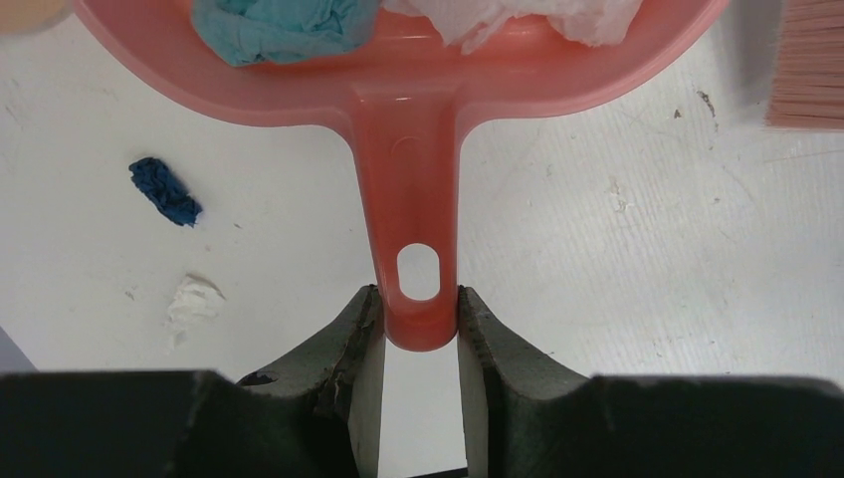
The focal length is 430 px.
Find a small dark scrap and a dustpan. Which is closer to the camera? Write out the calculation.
Small dark scrap: at (159, 184), depth ≈ 31.0 cm
Dustpan: at (402, 95), depth ≈ 9.7 cm
Compare the depths: 9.7 < 31.0
Answer: dustpan
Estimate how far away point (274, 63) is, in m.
0.102
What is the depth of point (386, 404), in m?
0.368
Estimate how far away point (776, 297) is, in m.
0.281
